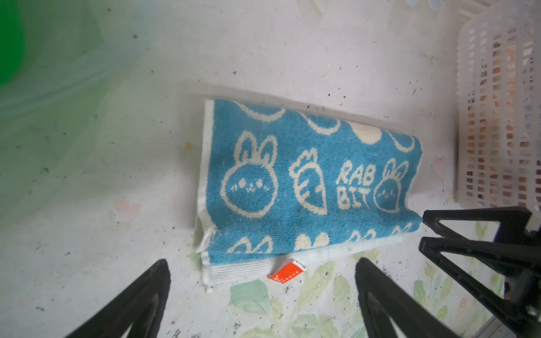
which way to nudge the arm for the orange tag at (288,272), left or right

right

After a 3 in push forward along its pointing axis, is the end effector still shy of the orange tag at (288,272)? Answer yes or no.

no

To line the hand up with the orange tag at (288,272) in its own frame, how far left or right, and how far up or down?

right 0.9 in, then down 2.7 in

